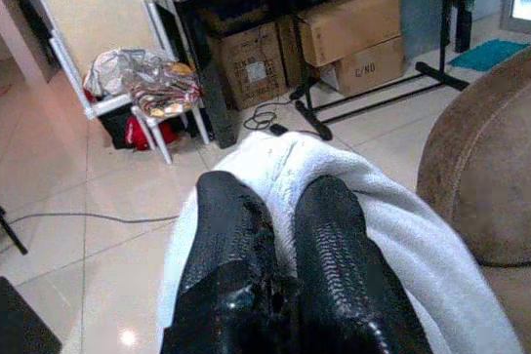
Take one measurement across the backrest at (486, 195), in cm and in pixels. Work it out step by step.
True size ≈ 27.8 cm
Edge pixels: (486, 75), (486, 261)
Size in pixels = 261 − 75 = 186 px
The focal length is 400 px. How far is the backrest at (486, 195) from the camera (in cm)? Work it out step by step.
Distance from the camera = focal length × true size ÷ size in pixels = 400 × 27.8 ÷ 186 = 59.8 cm
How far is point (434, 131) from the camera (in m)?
0.606
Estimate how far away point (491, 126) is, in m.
0.546
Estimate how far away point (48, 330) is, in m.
1.137
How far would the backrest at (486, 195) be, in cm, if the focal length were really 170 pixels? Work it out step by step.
Distance from the camera = focal length × true size ÷ size in pixels = 170 × 27.8 ÷ 186 = 25.4 cm
